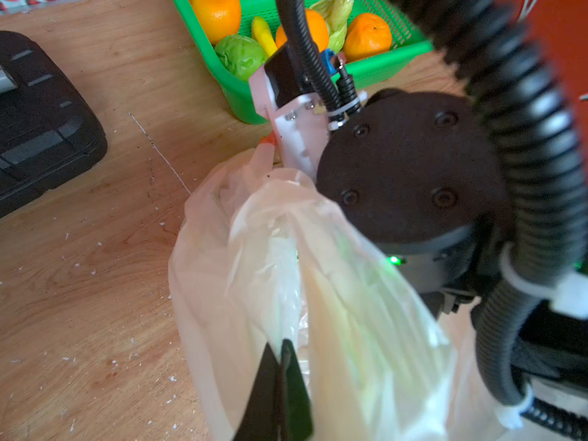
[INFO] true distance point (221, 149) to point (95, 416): 28.7 cm
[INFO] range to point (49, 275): 23.3 cm
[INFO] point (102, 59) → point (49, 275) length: 26.3 cm
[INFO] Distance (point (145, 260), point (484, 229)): 28.9 cm
